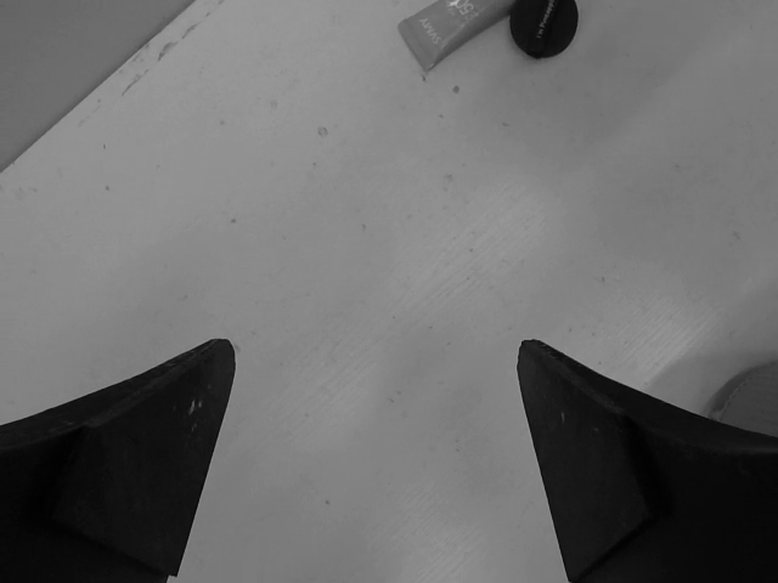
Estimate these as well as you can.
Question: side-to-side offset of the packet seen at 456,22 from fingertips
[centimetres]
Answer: 5.4 cm right

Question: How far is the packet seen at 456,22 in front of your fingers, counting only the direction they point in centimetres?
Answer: around 30.3 cm

